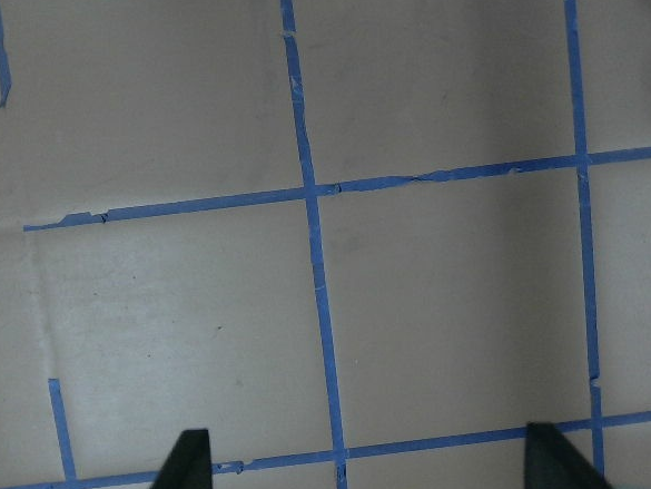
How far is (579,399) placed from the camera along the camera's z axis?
47.3 cm

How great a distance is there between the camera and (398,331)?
1.524ft

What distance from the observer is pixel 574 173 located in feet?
1.489

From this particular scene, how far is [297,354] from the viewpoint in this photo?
46.5cm

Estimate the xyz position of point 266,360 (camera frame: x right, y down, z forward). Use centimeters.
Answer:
(-5.3, 10.4, 46.5)

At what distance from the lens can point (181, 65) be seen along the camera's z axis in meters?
0.440

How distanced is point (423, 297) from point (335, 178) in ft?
0.432

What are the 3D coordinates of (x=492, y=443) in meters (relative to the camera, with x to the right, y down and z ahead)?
(0.154, 0.184, 0.476)

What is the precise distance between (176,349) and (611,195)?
1.343 feet

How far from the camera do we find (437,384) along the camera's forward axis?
1.541 feet

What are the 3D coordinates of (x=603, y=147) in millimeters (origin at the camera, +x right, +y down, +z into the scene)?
(243, -85, 452)

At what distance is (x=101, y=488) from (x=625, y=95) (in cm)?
58.6

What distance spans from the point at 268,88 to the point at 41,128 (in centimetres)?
19.7

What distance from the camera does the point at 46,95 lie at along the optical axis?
0.441m

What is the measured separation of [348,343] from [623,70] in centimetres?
33.7

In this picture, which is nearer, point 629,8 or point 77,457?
point 629,8

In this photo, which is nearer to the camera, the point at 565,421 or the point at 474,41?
the point at 474,41

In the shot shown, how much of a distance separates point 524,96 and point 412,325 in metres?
0.222

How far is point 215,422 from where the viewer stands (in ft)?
1.540

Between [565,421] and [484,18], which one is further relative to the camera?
[565,421]

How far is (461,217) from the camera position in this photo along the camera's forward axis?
456 millimetres
